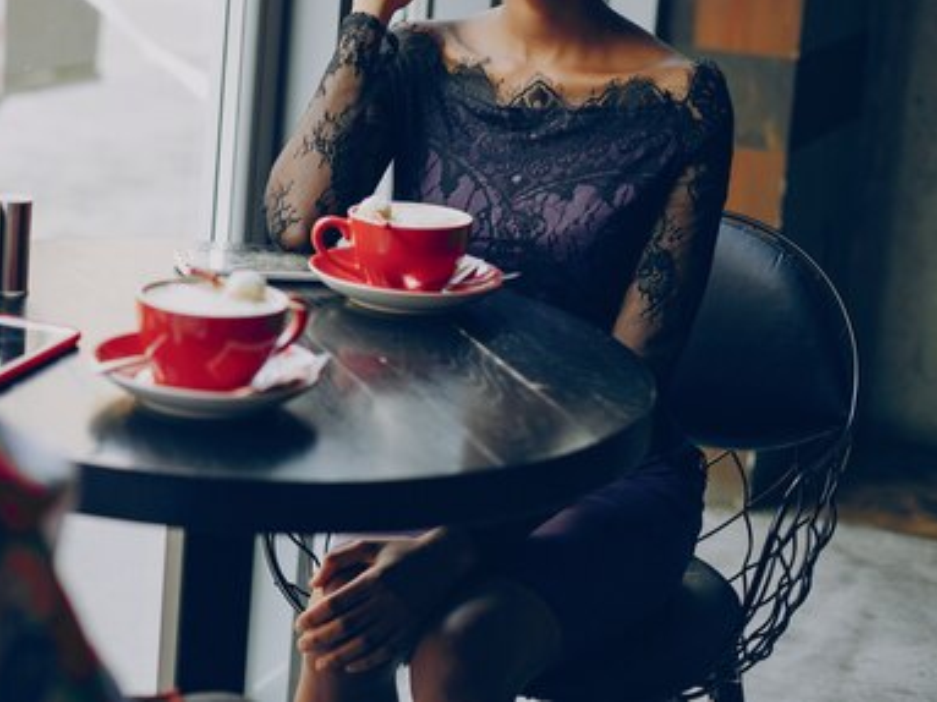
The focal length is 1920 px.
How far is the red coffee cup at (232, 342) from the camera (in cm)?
145.3
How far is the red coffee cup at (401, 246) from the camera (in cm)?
180.4
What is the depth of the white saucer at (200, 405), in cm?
143.8
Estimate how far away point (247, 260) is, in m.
1.953
